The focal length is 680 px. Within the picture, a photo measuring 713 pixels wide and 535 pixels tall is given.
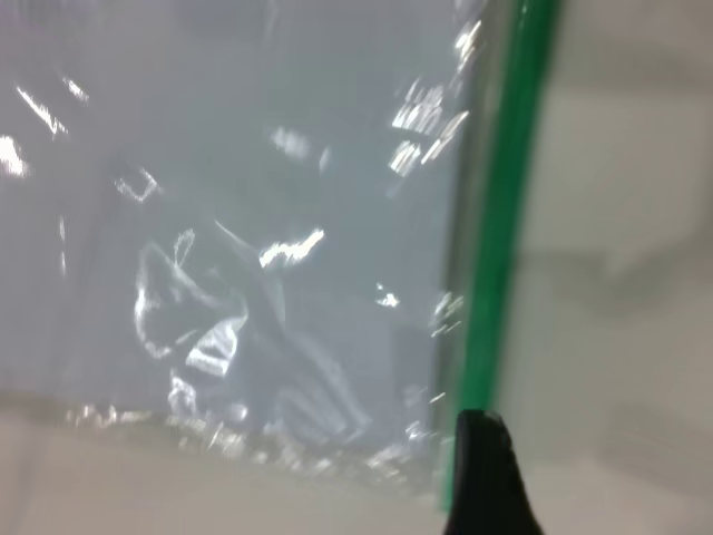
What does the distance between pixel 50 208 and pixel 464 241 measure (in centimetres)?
11.7

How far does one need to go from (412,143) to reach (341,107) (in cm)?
2.0

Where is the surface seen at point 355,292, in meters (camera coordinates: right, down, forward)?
(0.001, 0.005, 0.182)

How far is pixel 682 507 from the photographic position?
18.2cm

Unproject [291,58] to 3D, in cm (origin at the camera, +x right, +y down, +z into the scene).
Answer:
(-1.4, -5.2, 16.5)

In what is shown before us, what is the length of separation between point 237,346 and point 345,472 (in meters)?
0.049

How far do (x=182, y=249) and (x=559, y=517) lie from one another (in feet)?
0.424

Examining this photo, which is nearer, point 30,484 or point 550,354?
point 550,354

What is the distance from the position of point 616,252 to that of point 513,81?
4.8 cm

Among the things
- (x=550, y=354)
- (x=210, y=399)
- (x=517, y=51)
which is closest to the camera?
(x=517, y=51)

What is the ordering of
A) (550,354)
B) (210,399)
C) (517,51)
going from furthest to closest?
(210,399), (550,354), (517,51)

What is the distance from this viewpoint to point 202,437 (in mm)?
209

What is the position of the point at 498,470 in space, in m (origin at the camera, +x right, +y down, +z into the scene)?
(0.022, 0.029, 0.101)

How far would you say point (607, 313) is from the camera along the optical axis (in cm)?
16.9

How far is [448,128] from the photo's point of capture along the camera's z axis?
0.163 m

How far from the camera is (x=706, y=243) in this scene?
0.520 ft

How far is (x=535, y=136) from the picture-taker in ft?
0.525

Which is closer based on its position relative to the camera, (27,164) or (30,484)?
(27,164)

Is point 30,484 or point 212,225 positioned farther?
point 30,484

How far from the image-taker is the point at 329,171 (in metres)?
0.172

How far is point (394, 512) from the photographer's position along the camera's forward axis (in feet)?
0.662

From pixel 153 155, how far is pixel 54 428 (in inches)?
3.94

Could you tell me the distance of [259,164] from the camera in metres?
0.176
